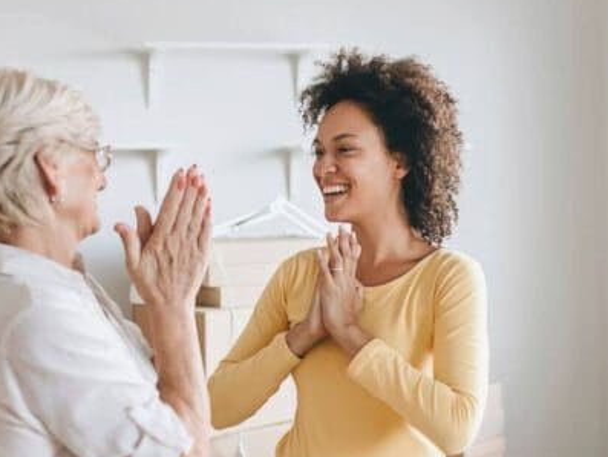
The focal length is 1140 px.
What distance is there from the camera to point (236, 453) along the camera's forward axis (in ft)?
9.95

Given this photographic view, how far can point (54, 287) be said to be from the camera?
135 centimetres

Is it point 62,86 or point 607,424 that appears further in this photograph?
point 607,424

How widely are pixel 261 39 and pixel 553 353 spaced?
4.69 feet

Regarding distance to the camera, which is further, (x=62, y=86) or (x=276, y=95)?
(x=276, y=95)

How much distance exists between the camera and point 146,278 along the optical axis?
1430mm

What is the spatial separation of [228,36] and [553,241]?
4.20 ft

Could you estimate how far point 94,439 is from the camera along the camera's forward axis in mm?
1298

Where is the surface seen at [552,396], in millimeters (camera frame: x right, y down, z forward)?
(836, 565, 3836)

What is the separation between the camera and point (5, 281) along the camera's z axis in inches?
53.2

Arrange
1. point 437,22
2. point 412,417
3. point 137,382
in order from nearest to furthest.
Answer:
point 137,382
point 412,417
point 437,22

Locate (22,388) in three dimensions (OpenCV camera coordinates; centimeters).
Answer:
(-32, 18, 131)

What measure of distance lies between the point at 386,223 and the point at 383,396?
1.14 ft

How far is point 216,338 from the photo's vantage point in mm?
2964

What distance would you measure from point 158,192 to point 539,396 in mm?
1455

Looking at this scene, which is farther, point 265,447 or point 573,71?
point 573,71

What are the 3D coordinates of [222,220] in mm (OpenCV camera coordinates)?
(-247, -25, 3480)

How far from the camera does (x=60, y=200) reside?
55.1 inches

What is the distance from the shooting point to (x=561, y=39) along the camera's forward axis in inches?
150

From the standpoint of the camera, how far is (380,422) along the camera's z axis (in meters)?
1.84

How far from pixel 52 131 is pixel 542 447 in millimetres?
2828

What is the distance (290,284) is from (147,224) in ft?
1.83

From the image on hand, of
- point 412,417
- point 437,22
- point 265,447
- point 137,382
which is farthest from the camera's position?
point 437,22
